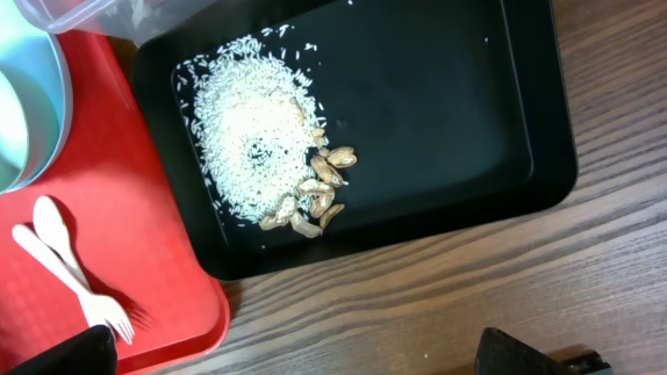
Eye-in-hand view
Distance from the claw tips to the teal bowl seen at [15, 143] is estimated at 36.8cm.
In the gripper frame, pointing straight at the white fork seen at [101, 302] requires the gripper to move down.
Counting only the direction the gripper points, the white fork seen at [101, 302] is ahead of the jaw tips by 21.5cm.
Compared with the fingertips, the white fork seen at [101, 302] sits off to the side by 18.6cm to the left.
